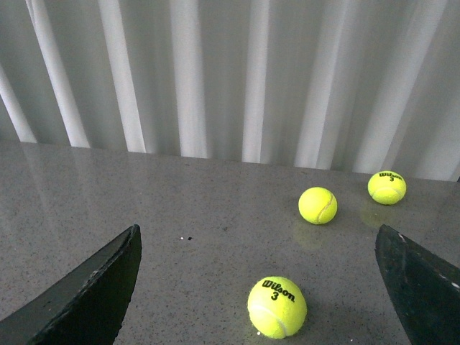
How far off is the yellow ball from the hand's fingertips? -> 10.0 inches
